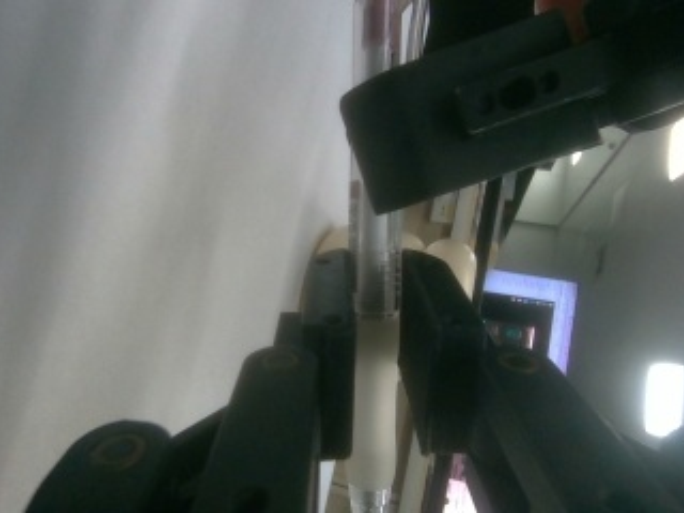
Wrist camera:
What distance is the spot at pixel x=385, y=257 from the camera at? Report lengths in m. 0.083
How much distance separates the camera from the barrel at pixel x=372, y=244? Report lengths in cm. 8.2
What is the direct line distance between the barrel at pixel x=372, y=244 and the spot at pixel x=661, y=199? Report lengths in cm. 313.4
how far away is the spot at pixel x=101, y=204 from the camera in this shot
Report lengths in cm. 12.1
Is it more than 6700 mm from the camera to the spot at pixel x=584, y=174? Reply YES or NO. NO
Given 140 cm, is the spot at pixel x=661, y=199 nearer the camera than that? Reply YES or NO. NO
